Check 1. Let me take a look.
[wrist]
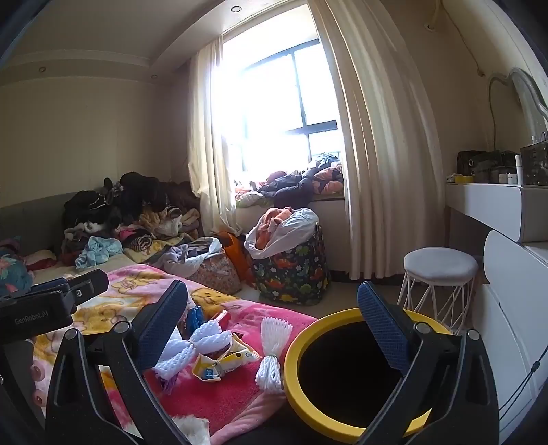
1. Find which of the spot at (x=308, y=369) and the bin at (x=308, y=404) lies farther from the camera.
The spot at (x=308, y=369).
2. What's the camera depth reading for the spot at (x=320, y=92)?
6.6 feet.
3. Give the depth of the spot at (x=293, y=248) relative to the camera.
4.0 feet.
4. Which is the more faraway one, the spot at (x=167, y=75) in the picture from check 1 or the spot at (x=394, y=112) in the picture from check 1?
The spot at (x=167, y=75) in the picture from check 1.
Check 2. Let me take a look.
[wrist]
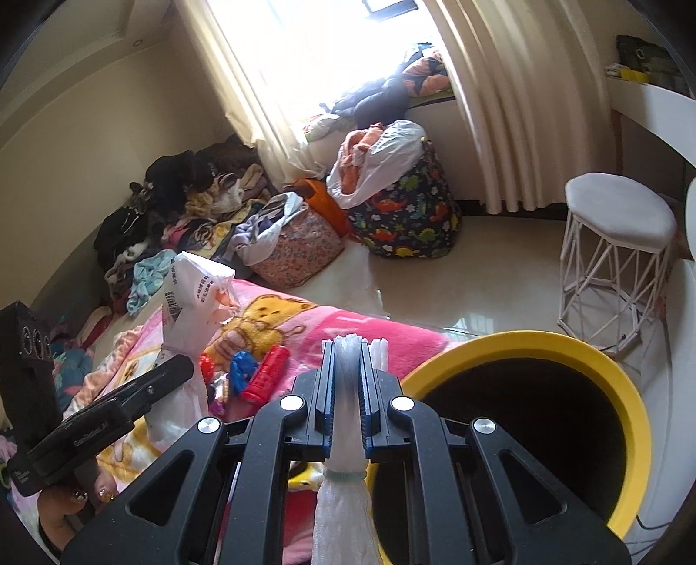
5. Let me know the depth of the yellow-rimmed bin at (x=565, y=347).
0.6 feet.
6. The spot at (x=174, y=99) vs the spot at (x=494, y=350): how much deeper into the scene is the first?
4.9 feet.
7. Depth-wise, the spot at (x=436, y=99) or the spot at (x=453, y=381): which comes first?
The spot at (x=453, y=381).
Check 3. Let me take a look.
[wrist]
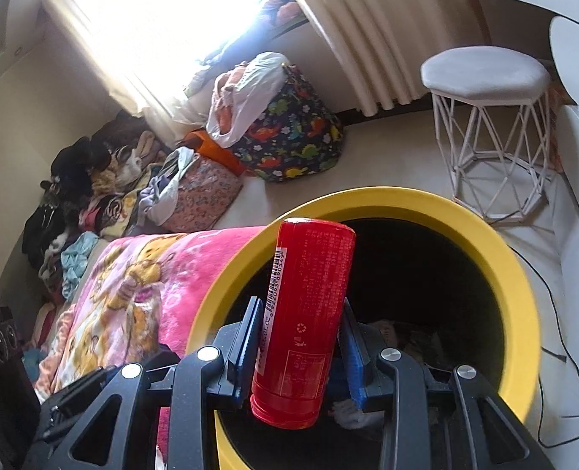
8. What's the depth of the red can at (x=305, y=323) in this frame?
0.3 feet.
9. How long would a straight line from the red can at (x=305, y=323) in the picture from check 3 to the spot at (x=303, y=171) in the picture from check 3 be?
3.8 feet.
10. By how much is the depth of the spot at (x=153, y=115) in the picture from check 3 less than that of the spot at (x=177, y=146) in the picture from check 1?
2.9 feet.
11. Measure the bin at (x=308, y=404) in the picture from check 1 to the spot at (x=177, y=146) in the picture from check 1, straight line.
9.3 feet.
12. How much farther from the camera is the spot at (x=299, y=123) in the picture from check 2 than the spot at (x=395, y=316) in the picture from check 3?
3.9 feet.
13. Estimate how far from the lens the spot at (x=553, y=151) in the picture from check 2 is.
2.4 feet.
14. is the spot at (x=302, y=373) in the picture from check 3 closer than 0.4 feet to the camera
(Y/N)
Y.
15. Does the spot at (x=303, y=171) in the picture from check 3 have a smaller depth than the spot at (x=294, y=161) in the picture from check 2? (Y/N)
Y.
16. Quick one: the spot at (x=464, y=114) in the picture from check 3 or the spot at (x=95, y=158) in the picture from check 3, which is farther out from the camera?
The spot at (x=95, y=158) in the picture from check 3.
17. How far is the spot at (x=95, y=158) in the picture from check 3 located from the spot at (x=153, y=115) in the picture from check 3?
1.7 feet.
